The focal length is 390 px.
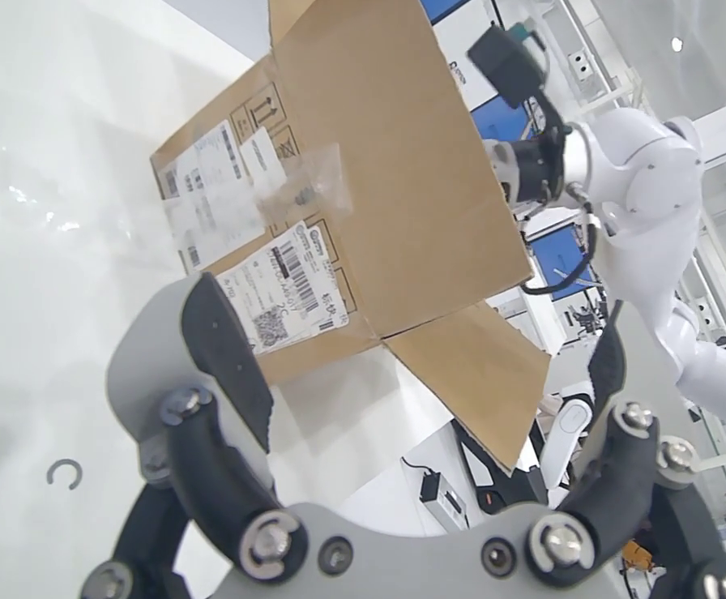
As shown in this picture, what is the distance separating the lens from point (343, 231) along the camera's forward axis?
0.27m

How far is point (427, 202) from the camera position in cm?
23.6

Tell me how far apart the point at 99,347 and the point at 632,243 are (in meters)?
0.45

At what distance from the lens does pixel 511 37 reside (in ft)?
0.80

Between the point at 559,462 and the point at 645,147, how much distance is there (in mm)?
2025

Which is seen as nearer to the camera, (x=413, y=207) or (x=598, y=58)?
(x=413, y=207)

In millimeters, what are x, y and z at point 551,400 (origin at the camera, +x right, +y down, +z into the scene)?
(1219, 665, 2399)

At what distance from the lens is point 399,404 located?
0.57m

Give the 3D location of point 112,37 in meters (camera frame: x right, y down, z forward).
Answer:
(-0.244, -0.253, 0.382)

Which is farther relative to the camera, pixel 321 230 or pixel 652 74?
pixel 652 74

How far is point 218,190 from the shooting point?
0.32 metres

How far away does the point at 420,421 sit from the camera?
59.6 centimetres

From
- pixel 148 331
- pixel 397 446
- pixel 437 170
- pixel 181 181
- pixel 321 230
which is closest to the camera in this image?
pixel 148 331

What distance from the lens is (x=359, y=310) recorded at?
0.27m

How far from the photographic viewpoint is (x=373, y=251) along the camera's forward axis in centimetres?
26.2

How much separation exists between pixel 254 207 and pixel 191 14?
177.5cm

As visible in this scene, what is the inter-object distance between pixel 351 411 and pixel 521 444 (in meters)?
0.25

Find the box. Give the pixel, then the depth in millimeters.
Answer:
(374,141), 252 millimeters
